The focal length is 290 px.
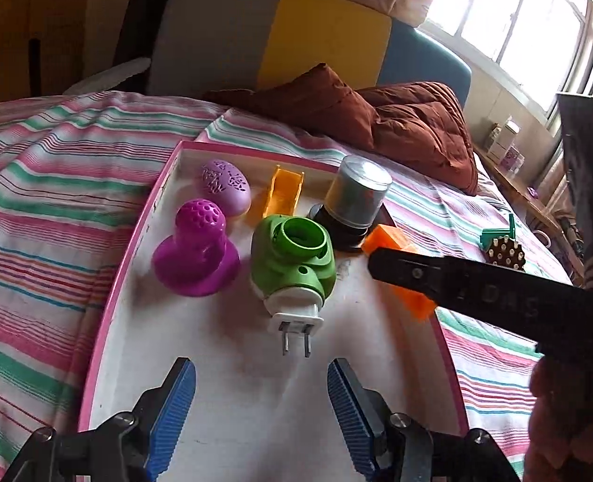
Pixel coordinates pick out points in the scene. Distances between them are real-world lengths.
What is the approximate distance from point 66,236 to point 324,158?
30.2 cm

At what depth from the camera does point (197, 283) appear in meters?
0.166

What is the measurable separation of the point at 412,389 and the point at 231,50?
99.3 cm

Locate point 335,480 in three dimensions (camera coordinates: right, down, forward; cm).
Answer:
(2.4, 11.6, 10.6)

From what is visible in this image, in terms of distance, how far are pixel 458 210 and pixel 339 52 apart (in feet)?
2.258

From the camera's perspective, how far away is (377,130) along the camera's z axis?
1.440 feet

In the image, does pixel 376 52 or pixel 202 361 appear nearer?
pixel 202 361

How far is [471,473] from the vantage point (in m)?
0.048

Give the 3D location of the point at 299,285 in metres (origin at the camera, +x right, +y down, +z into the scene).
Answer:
(0.001, 0.023, 0.147)

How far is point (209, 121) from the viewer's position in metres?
0.362

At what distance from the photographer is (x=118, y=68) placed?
62.6 centimetres

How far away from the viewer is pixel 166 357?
129 millimetres

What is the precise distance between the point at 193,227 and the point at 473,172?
0.601m

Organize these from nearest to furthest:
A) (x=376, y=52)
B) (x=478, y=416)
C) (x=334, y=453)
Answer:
(x=334, y=453), (x=478, y=416), (x=376, y=52)

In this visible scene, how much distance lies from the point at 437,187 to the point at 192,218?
1.441 ft

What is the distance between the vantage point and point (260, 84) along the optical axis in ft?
2.799

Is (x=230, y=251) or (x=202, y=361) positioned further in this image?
(x=230, y=251)

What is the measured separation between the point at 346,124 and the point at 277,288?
1.132 feet

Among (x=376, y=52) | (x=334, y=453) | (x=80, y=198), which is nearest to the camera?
(x=334, y=453)

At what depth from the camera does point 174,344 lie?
13.5 cm

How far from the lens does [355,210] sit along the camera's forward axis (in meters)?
0.217

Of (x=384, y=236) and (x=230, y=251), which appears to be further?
(x=230, y=251)

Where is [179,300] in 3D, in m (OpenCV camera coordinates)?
(-0.068, 0.034, 0.155)
